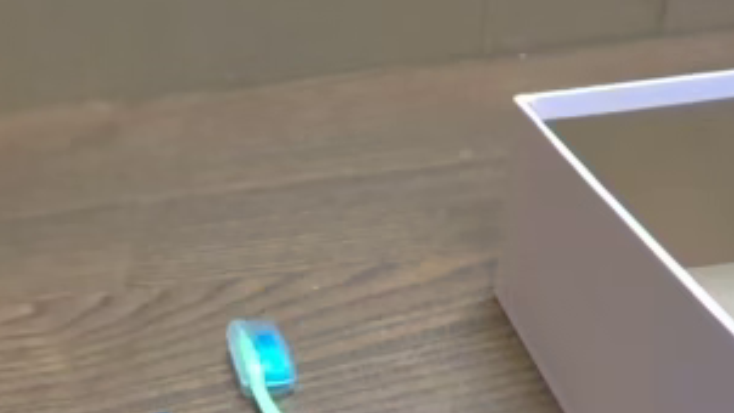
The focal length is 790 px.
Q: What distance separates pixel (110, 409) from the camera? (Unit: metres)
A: Roughly 0.320 m from the viewpoint.
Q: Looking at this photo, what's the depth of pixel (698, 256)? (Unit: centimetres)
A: Maybe 40.2 cm.
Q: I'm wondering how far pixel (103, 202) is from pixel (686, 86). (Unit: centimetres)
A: Roughly 31.1 cm.
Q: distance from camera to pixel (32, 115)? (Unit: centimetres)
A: Its depth is about 56.2 cm.
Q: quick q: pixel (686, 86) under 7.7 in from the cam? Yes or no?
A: no
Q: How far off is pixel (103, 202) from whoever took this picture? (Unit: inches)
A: 18.0 in.
